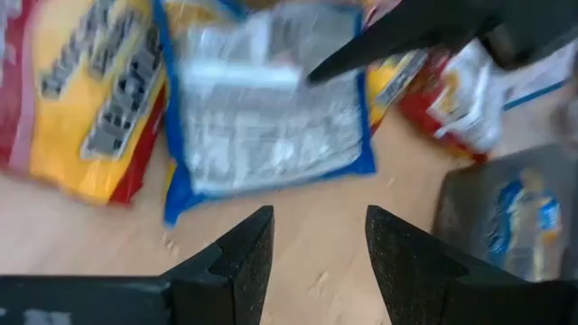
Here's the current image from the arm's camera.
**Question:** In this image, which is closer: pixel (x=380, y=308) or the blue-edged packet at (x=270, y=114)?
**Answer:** The blue-edged packet at (x=270, y=114)

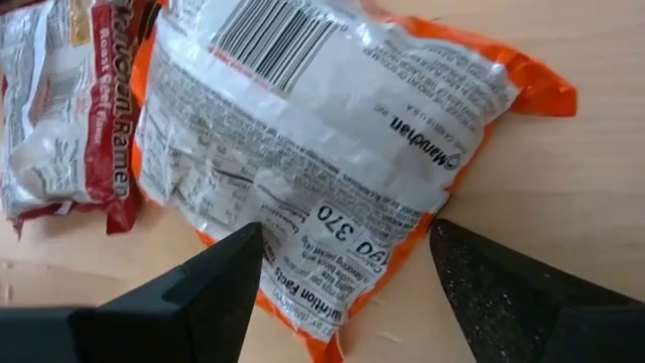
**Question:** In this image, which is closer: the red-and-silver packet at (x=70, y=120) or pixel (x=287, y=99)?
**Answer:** Pixel (x=287, y=99)

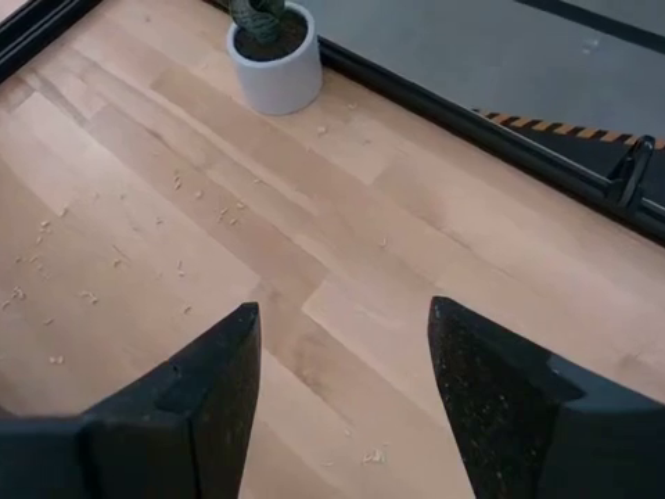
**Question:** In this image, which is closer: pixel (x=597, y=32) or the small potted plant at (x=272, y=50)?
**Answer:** The small potted plant at (x=272, y=50)

